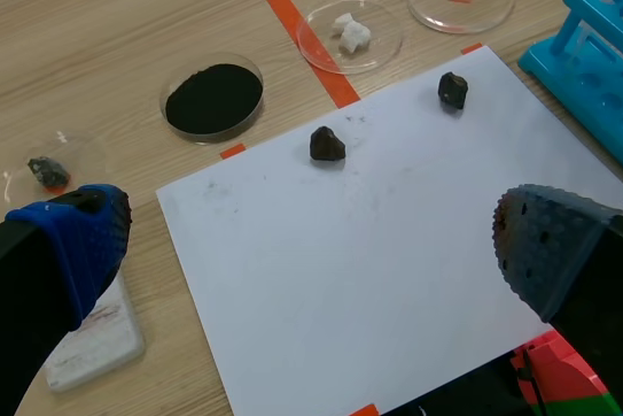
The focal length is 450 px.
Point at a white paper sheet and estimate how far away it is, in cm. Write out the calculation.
Pixel: (348, 287)
Edge pixels: (204, 330), (594, 157)
Size in pixels = √((594 − 204)² + (330 − 157)²) = 427 px
Real size ≈ 29.9 cm
Distance = focal length × real size ÷ size in pixels = 450 × 29.9 ÷ 427 = 31.5 cm
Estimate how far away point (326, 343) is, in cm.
28.5
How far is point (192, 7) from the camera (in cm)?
44.9
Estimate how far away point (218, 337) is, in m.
0.295
